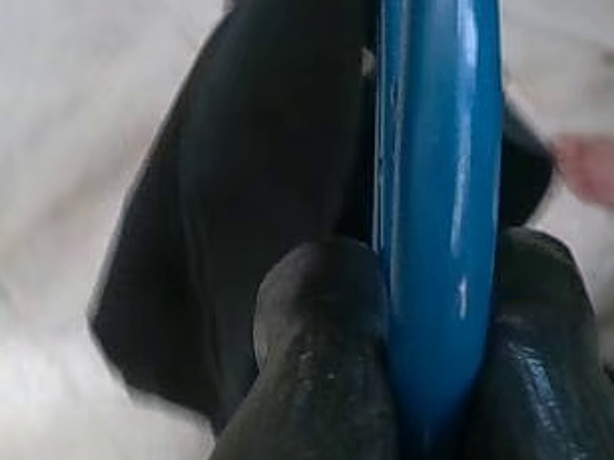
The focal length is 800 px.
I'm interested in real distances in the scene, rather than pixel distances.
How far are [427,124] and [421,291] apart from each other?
0.01 metres

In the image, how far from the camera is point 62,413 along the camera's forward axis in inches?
29.78

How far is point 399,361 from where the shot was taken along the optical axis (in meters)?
0.07

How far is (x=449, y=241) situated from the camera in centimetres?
7.2

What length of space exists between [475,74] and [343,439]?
0.04m

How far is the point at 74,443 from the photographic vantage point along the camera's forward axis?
0.75 metres

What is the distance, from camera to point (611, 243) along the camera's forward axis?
36.82 inches

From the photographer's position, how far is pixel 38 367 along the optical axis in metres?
0.77

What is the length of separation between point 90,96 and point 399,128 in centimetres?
87.8

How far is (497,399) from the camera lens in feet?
0.22

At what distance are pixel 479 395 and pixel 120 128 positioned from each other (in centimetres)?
86.1

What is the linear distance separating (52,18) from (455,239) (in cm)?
95.5

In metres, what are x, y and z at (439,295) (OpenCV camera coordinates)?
(0.012, 0.006, 0.072)

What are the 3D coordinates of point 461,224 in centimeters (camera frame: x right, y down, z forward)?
(1.4, 0.0, 7.2)

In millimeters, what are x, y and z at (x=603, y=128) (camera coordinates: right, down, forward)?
(387, -131, 1025)

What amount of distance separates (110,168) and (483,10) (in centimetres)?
83.3

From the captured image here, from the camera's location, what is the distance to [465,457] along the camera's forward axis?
0.07m

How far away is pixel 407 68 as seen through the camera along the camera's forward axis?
7.5 cm
